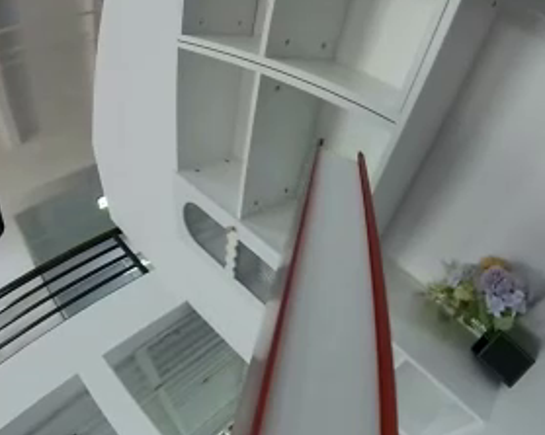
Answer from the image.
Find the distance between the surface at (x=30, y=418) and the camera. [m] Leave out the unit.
1.38
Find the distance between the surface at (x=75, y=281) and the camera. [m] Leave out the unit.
2.41
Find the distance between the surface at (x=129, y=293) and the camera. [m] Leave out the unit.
2.17
